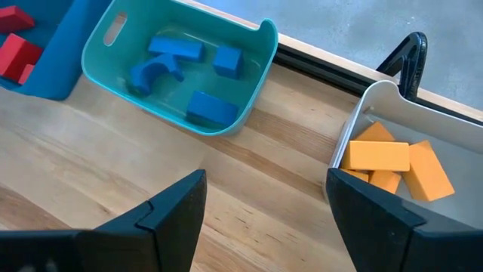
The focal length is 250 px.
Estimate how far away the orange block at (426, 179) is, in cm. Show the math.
Physical size ≈ 6.0 cm
Endpoints: (410, 147), (436, 199)
Apparent size = sqrt((436 - 410)^2 + (199 - 147)^2) = 58 px
Distance = focal length * physical size / apparent size = 250 * 6.0 / 58 = 25.9 cm
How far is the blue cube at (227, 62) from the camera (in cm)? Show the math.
Physical size ≈ 3.7 cm
Endpoints: (224, 76), (231, 48)
Apparent size = sqrt((231 - 224)^2 + (76 - 48)^2) = 29 px
Distance = focal length * physical size / apparent size = 250 * 3.7 / 29 = 31.9 cm
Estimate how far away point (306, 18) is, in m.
1.311
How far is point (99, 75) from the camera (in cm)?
29.5
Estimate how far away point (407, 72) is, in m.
0.295
